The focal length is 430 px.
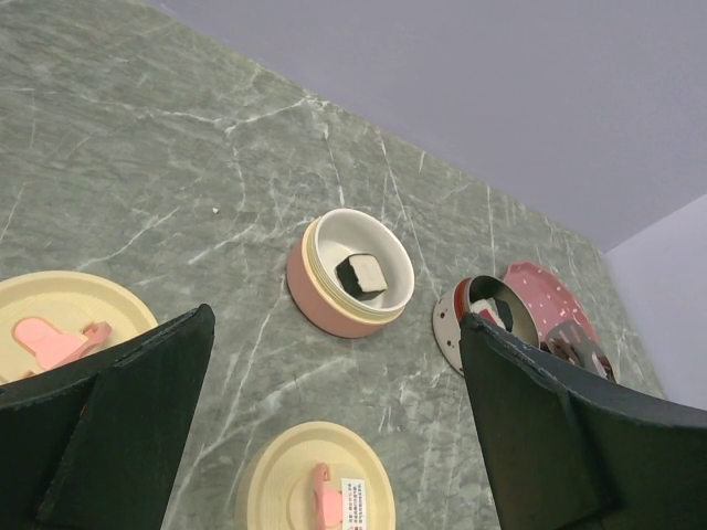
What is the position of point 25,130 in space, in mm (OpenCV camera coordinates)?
(-255, -107, 335)

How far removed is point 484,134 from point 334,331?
1.518 ft

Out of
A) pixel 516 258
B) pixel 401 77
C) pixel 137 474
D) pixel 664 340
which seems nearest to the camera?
pixel 137 474

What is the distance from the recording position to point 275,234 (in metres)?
0.423

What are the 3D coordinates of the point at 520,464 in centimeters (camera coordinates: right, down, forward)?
(3.8, 4.4, 9.5)

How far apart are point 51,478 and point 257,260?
32.8 centimetres

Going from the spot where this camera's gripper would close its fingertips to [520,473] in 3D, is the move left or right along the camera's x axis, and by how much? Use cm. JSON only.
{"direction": "right", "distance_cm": 4.3}

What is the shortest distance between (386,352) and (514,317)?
0.179 m

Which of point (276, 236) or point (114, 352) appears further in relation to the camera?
point (276, 236)

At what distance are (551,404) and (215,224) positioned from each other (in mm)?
354

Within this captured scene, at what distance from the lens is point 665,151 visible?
72.9 centimetres

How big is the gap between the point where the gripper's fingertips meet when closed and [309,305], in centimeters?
22.7

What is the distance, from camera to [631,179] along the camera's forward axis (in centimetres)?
77.9

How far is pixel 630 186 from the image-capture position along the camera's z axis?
0.791 metres

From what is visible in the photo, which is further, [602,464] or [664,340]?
[664,340]

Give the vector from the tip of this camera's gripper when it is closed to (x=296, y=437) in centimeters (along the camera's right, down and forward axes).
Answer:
(-3.4, 10.4, 15.9)

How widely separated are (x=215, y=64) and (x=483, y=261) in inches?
17.06

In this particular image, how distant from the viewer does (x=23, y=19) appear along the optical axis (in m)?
0.391

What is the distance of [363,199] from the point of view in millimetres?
535

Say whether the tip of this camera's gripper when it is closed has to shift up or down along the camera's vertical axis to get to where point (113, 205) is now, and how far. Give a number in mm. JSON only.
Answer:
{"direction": "up", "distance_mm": 67}

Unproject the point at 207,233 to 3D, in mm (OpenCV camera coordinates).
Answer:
(-127, -30, 379)

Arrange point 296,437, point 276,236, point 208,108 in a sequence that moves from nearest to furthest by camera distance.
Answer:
point 296,437 < point 276,236 < point 208,108

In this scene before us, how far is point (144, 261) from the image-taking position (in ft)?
1.093

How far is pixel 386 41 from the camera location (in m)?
0.559

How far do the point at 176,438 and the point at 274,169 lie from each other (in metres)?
0.386

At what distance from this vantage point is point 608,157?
0.734m
